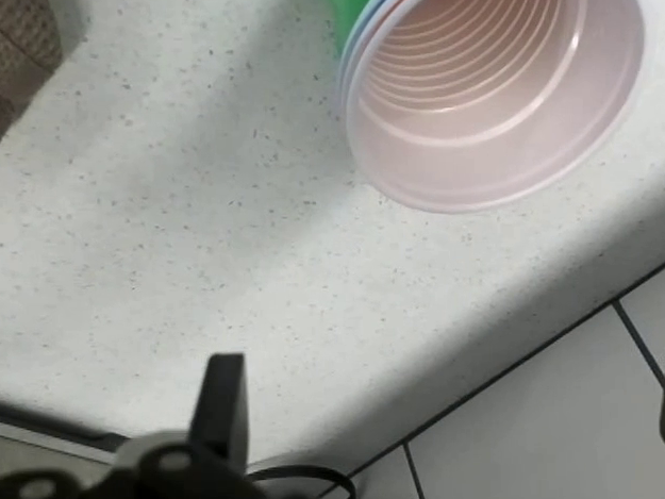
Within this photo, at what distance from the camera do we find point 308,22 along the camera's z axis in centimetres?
35.5

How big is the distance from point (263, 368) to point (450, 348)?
13.7 cm

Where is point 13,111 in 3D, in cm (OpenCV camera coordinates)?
(-13.2, -5.7, 32.4)

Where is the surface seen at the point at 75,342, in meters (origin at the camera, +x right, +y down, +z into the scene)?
(-0.160, 0.058, 0.478)

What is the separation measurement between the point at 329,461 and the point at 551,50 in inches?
18.31

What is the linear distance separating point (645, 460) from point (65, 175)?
395 mm

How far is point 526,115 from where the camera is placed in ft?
0.906

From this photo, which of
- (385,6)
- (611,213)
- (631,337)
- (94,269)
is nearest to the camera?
(385,6)

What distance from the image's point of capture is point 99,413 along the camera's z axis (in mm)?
539

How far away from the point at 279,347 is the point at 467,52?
0.291 meters

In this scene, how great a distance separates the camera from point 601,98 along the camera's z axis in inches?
10.00

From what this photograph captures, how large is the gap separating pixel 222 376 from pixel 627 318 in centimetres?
46.5

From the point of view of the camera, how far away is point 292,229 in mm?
446

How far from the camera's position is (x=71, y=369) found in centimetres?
49.9

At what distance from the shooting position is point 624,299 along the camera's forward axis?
21.84 inches

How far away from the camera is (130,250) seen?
0.433m

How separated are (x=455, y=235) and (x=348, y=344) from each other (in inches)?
4.47

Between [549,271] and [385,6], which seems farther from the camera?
[549,271]

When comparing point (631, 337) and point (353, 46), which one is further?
point (631, 337)

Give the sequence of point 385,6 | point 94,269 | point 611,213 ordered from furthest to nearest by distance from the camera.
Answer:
point 611,213
point 94,269
point 385,6

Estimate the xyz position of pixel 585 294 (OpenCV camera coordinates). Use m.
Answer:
(0.177, 0.032, 0.551)

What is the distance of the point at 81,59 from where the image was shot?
34.4 centimetres

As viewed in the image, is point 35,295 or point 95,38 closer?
point 95,38
